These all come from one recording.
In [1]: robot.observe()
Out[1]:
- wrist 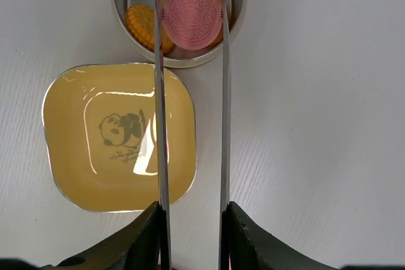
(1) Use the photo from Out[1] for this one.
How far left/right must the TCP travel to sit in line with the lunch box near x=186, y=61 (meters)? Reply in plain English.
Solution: The arm's lateral step to align the jaws with the lunch box near x=186, y=61 is 0.008 m left.
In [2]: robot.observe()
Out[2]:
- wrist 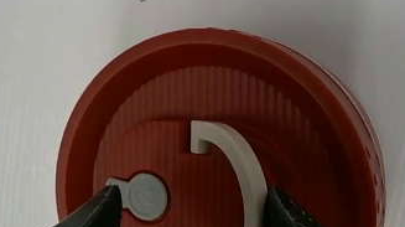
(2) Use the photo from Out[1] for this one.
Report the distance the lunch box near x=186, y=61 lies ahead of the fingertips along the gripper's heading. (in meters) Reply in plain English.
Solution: For the fingertips to be even with the lunch box near x=186, y=61, the arm must advance 0.149 m.
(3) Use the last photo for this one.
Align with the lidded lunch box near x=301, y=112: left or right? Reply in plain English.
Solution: To grasp the lidded lunch box near x=301, y=112, the jaws have to slide right.
